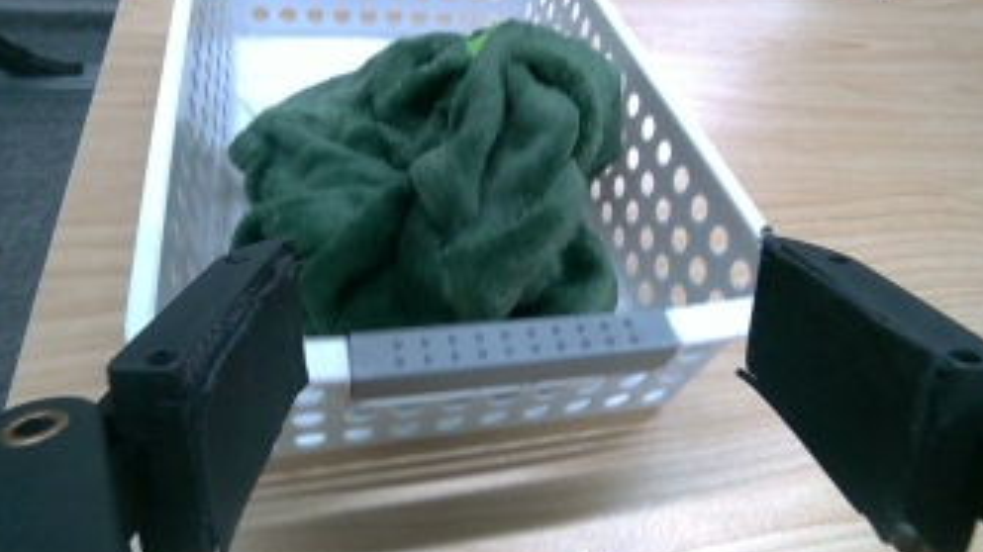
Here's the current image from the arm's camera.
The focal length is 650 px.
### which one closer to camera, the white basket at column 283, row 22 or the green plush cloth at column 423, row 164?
The green plush cloth.

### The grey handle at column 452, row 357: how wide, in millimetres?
About 14 mm.

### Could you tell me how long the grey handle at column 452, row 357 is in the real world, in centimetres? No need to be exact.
About 8 cm.

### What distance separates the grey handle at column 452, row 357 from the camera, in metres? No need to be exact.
About 0.15 m.

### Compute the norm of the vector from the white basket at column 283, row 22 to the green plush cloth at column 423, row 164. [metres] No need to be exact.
About 0.20 m.

